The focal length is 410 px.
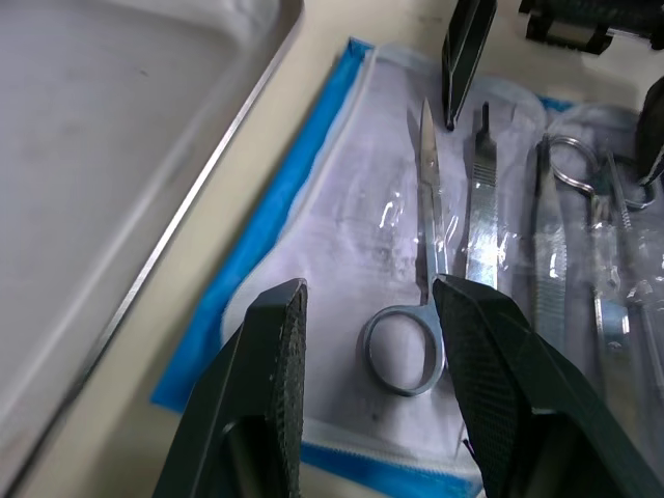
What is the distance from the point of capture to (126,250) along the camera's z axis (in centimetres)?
12.6

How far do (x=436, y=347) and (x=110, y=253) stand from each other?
103 millimetres

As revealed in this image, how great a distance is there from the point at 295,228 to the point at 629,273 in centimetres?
11.1

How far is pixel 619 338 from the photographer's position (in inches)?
4.72

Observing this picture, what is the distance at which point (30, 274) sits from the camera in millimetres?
124

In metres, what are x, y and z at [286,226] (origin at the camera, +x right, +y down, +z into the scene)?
(-0.015, -0.007, 0.130)

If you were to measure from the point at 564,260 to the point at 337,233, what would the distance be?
7.5 cm

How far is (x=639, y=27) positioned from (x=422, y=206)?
0.439ft

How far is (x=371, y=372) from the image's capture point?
0.358ft

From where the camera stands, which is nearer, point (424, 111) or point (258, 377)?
point (258, 377)

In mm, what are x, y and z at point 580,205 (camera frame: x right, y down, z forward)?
(90, -16, 148)

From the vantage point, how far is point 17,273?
124mm

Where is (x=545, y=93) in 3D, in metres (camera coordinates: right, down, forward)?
(0.096, -0.070, 0.184)

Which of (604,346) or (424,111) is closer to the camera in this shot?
(604,346)

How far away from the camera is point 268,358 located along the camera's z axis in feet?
0.213

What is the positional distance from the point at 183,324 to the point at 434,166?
9.9 cm

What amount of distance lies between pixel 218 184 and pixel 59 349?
7.0 centimetres

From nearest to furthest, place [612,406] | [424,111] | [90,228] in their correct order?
[612,406]
[90,228]
[424,111]

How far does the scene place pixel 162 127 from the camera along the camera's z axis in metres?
0.157

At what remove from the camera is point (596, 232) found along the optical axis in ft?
0.466

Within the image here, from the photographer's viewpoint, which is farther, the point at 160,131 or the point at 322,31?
the point at 322,31

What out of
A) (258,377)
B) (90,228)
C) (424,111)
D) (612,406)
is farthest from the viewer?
(424,111)

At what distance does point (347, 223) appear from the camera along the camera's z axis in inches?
5.35
